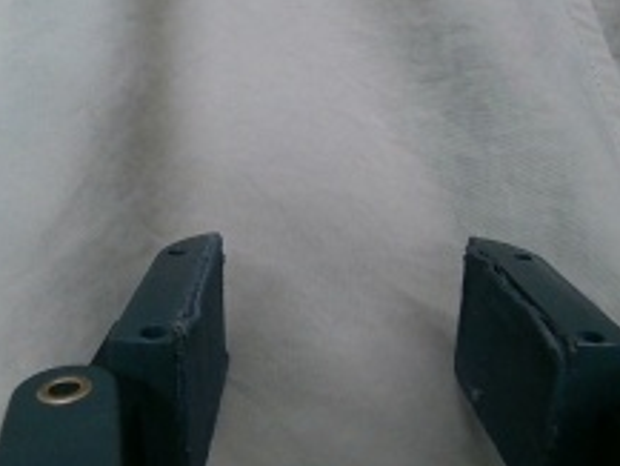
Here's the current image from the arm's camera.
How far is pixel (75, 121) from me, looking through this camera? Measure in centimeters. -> Somewhere near 11.5 centimeters.
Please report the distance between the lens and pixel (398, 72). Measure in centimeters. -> I'd say 12.8 centimeters.
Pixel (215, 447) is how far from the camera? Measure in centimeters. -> I'd estimate 8.6 centimeters.
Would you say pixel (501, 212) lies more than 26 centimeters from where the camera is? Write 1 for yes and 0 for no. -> 0
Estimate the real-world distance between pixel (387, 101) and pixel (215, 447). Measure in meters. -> About 0.073 meters, straight-line.
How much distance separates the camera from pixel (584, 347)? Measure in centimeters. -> 6.6 centimeters or so.
